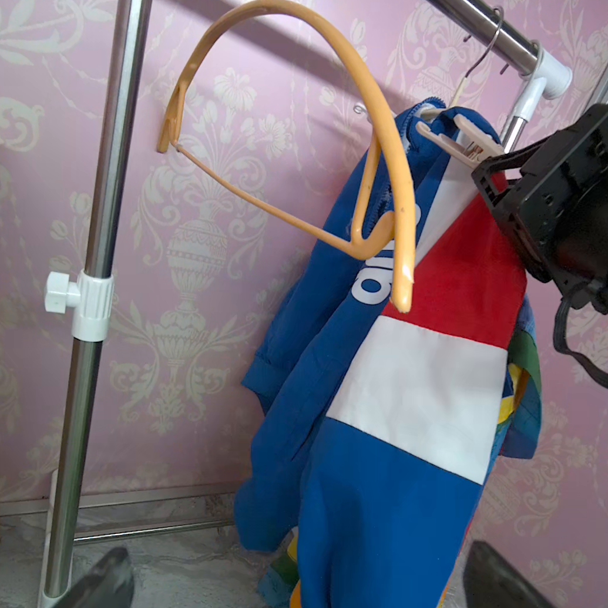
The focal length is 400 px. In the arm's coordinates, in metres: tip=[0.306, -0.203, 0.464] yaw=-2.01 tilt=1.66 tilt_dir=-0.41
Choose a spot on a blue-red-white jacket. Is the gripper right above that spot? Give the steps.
Blue-red-white jacket: at (400, 420)
Spot straight below the gripper: below the picture
Offset right in the picture ≈ 0.096 m
Offset up in the picture ≈ 0.180 m
Picture right, in the arm's axes = (cos(yaw), sin(yaw)) = (cos(-2.01), sin(-2.01)) = (-0.425, -0.905)
Picture up, in the arm's axes = (-sin(yaw), cos(yaw)) = (0.905, -0.425)
Move = offset right × picture right + offset up × picture up = 0.096 × (-0.425, -0.905) + 0.180 × (0.905, -0.425) = (0.122, -0.163) m
New position = tip + move = (0.306, -0.203) + (0.122, -0.163) = (0.428, -0.366) m
Distance to move = √(0.122² + (-0.163)²) = 0.204 m
Lined up (within 0.02 m)? 0.204 ≥ 0.02, so no
